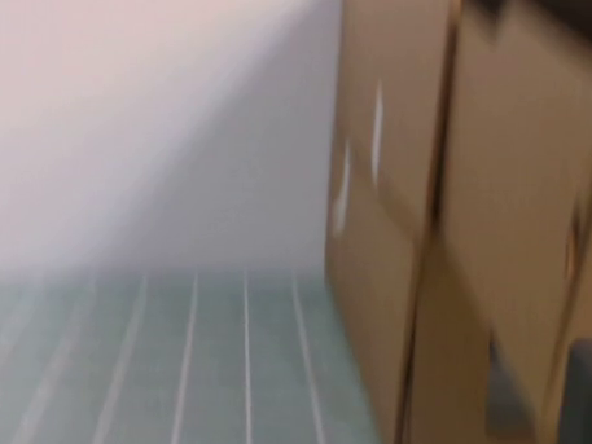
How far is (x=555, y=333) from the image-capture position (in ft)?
0.953

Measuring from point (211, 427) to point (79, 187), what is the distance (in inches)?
11.53

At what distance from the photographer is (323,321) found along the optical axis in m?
0.663

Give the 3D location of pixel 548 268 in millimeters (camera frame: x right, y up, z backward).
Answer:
(97, -18, -298)

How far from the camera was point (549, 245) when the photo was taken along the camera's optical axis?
297 millimetres

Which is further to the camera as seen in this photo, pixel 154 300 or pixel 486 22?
pixel 154 300

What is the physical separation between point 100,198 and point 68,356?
170 millimetres

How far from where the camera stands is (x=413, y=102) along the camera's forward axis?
0.452m

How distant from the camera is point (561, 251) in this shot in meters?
0.287

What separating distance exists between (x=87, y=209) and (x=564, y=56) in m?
0.519

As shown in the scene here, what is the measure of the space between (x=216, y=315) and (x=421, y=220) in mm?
282

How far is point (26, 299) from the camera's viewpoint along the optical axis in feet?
2.259

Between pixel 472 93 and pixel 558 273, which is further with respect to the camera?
pixel 472 93

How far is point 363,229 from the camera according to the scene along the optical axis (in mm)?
577

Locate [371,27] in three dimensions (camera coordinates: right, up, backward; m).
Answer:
(0.053, 0.138, -0.558)

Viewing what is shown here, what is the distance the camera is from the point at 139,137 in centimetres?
69.4

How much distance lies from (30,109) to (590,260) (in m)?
0.529

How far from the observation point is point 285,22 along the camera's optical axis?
0.663 meters

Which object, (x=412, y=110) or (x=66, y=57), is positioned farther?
(x=66, y=57)

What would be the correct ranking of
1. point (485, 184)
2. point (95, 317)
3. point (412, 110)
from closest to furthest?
point (485, 184)
point (412, 110)
point (95, 317)

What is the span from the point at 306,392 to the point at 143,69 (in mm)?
307

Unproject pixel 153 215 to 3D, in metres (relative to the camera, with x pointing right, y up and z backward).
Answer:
(-0.129, 0.006, -0.724)

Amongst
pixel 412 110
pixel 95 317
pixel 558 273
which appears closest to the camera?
pixel 558 273
